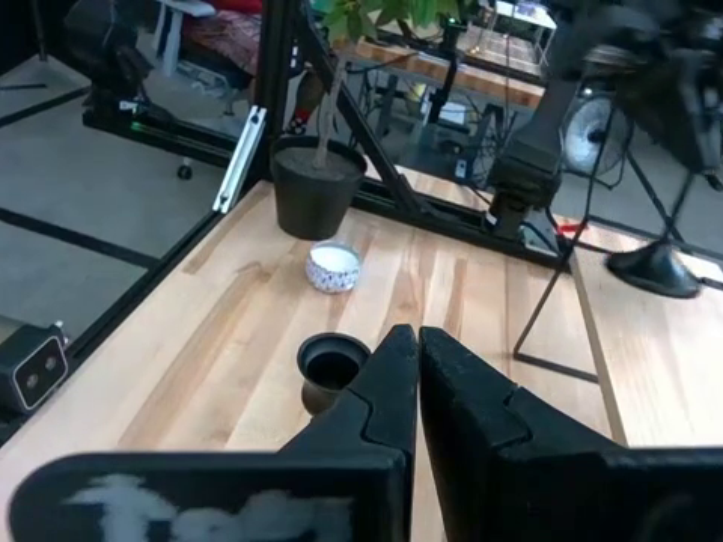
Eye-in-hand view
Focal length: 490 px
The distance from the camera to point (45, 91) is 2.67 m.
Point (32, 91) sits 2.62 m from the camera.
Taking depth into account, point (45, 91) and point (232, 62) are 1.18 m apart.
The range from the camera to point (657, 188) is 3.40 m.
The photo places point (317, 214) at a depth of 0.60 m.
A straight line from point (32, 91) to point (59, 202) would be 1.10 m long.
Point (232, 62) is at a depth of 2.24 m.
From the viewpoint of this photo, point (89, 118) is 0.73 m away.
